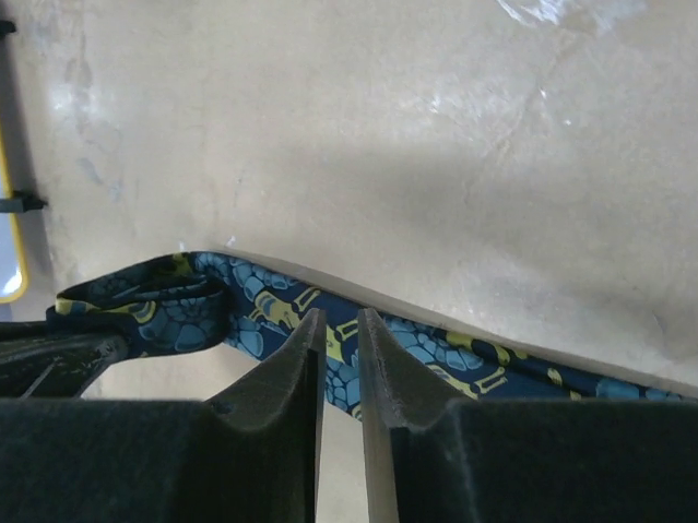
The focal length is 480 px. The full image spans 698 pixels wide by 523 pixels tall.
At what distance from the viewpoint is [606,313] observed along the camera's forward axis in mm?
154

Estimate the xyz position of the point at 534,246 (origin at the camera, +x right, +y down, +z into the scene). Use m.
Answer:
(0.064, -0.005, 0.164)

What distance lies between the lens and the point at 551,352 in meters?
0.169

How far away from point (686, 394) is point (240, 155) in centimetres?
21.6

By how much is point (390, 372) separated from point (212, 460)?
0.186 ft

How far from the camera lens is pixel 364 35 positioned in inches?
7.40

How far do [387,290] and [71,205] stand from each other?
0.325m

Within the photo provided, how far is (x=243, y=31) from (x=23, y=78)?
29.5cm

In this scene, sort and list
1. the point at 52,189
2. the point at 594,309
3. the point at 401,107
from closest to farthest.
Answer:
the point at 594,309 → the point at 401,107 → the point at 52,189

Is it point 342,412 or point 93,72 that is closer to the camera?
point 342,412

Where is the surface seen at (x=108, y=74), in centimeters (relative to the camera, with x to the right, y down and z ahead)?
(-16.1, -12.5, 31.6)

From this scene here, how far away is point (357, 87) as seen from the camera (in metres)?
0.195

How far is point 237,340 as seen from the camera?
274 millimetres

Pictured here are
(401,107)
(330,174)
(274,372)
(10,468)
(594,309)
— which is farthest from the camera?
(330,174)

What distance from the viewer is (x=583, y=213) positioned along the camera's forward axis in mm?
152

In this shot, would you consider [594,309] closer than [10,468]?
No

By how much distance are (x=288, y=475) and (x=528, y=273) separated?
0.129m

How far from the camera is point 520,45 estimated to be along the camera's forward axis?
0.153 m

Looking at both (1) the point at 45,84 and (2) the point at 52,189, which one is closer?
(1) the point at 45,84

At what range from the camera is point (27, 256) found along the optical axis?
493mm

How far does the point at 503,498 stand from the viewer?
3.0 cm

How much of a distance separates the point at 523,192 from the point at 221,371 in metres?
0.229

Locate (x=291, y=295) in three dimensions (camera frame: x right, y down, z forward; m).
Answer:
(-0.029, 0.017, 0.238)
